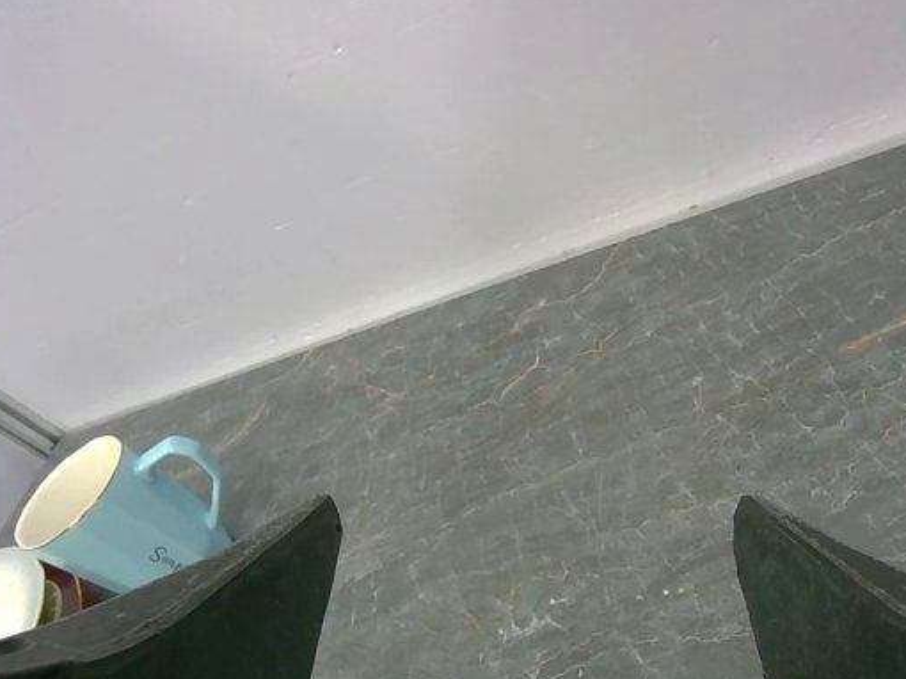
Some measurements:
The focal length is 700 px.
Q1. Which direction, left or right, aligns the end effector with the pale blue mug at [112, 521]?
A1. left

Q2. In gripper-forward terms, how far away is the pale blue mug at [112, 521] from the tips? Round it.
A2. 14 centimeters

